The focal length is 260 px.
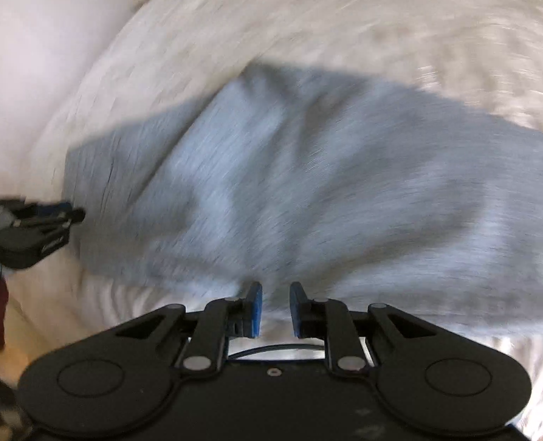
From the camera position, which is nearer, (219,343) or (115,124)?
(219,343)

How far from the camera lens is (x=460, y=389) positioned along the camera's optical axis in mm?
37

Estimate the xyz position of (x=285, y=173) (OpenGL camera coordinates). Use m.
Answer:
(0.011, 0.036, -0.199)

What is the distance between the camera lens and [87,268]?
258 millimetres

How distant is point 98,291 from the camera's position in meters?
0.242

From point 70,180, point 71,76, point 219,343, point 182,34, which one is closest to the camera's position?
point 219,343

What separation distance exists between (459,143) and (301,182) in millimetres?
135

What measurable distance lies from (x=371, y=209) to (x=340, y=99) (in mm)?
110

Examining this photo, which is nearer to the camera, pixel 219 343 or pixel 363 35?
pixel 219 343

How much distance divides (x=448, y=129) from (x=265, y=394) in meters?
0.221

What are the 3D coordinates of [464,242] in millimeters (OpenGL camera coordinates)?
(131, -14, -142)

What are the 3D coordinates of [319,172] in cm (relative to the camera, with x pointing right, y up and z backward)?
(3.6, 3.6, -19.0)

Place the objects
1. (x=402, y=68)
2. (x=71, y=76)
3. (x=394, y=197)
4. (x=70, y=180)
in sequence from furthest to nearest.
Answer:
1. (x=71, y=76)
2. (x=70, y=180)
3. (x=402, y=68)
4. (x=394, y=197)

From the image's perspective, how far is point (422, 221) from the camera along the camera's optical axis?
153 mm

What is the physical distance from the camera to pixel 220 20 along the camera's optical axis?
35.5 cm

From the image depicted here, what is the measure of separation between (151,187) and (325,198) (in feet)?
0.578

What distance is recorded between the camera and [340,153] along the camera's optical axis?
190mm

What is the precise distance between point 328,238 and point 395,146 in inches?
3.50

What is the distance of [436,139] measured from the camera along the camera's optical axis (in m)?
0.170

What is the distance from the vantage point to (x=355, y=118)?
0.199 metres

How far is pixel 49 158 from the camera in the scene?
384mm

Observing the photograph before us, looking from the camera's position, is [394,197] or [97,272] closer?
[394,197]

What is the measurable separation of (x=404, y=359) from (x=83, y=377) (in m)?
0.079
